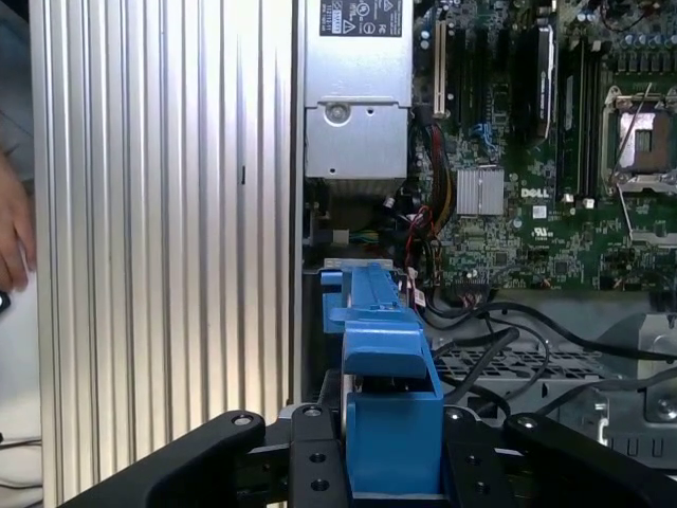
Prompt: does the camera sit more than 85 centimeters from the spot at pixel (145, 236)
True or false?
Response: false

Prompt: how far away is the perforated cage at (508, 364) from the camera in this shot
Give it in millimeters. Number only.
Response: 363

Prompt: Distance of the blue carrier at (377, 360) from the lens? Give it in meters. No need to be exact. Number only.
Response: 0.11

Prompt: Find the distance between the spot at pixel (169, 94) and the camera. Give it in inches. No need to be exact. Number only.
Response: 16

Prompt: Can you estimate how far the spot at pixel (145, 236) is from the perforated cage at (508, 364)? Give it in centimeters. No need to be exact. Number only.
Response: 37

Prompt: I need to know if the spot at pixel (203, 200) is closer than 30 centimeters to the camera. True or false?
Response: false

